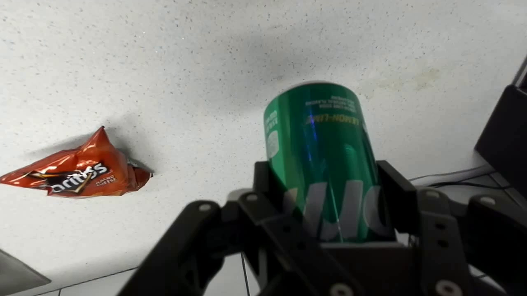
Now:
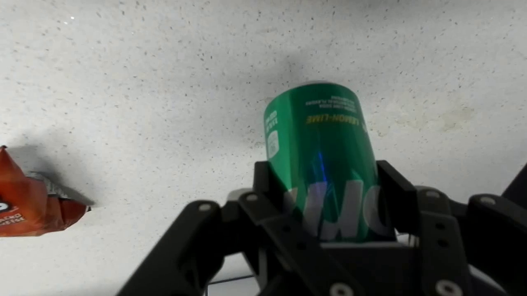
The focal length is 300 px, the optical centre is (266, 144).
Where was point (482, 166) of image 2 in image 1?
[455, 117]
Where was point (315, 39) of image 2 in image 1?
[309, 29]
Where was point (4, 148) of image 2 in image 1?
[103, 127]
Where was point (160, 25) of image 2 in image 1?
[201, 31]
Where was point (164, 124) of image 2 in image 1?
[205, 103]
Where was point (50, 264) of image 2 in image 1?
[118, 228]
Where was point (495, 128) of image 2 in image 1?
[460, 84]
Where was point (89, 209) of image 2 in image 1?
[151, 176]
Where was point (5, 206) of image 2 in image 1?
[105, 169]
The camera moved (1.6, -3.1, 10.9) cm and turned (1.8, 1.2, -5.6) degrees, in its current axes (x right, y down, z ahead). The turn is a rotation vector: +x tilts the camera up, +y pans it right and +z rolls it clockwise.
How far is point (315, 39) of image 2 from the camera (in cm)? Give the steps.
Same point in image 1: (309, 29)
Lens distortion: small
Corrected for the turn = (309, 29) rotated by (-1.8, -1.2, 5.6) degrees = (313, 44)
Shift in y = 44 - 39 = 5 px, too small to triangulate
Estimated depth ≈ 26.7 cm
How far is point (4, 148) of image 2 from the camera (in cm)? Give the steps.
Same point in image 1: (103, 127)
Lens distortion: small
Corrected for the turn = (103, 127) rotated by (-1.8, -1.2, 5.6) degrees = (97, 120)
Shift in x = 97 - 4 = 93 px
Pixels from centre = 97 - 266 = -169 px
Depth = (focal length * move right - pixels from centre * move ahead) / shift = (300 * 1.6 - (-169) * 10.9) / 93 = (480 - (-1842.1)) / 93 = 2322.1 / 93 = 25.0 cm
